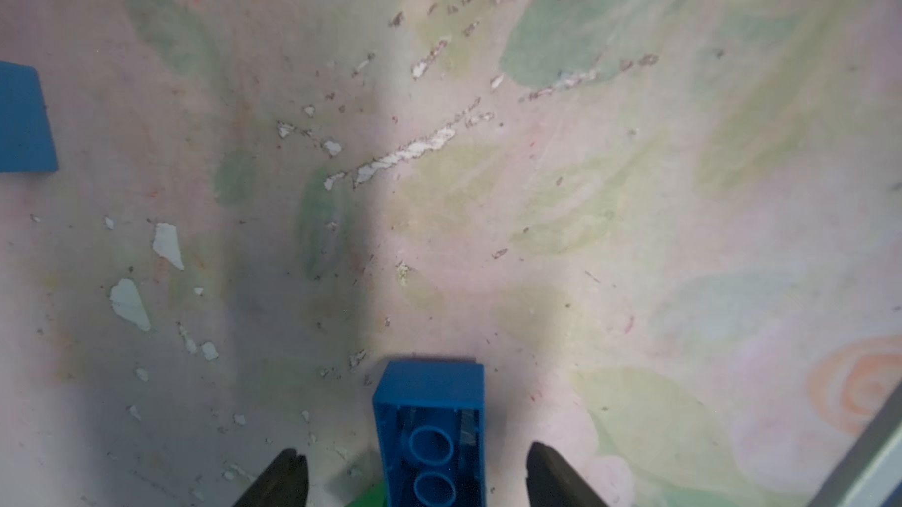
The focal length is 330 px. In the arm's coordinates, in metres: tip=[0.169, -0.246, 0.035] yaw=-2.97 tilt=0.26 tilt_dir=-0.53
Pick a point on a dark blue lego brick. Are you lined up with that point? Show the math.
Dark blue lego brick: at (429, 438)
Spot straight below the gripper: (417, 445)
Offset right in the image ≈ 0.003 m
Offset up in the image ≈ -0.001 m
Image right, in the arm's axes = (cos(yaw), sin(yaw)) = (cos(-2.97), sin(-2.97)) = (-0.985, -0.171)
Image up, in the arm's axes = (-sin(yaw), cos(yaw)) = (0.171, -0.985)
Move = offset right · image right + offset up · image up = 0.003 · (-0.985, -0.171) + (-0.001) · (0.171, -0.985) = (-0.003, 0.000) m
Goal = tip + move = (0.169, -0.246) + (-0.003, 0.000) = (0.166, -0.246) m
Length of the move = √((-0.003)² + 0.000²) = 0.003 m
Lined up (within 0.02 m)? 0.003 < 0.02, so yes
